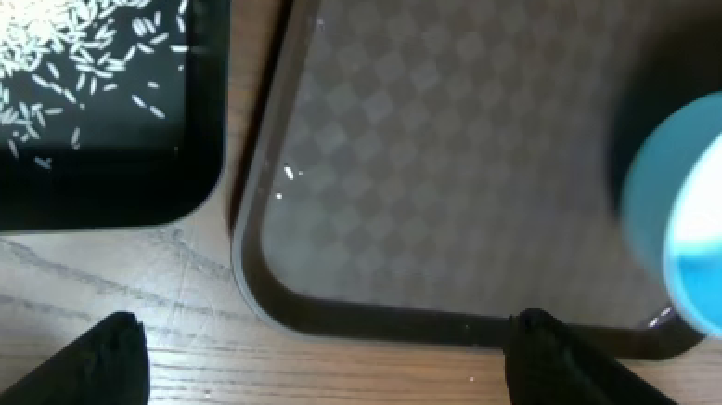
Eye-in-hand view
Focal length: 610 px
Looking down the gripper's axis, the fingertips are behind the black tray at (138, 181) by 5.2 inches.
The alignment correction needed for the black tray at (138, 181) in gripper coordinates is 2.8 inches to the left and 1.9 inches down.
